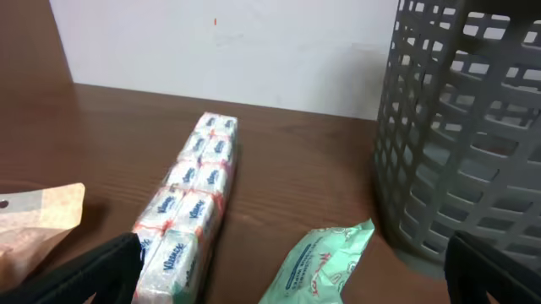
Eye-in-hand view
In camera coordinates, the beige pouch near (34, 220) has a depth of 26 centimetres.
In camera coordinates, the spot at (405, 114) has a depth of 24 centimetres.
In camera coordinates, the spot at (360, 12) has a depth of 52 centimetres.
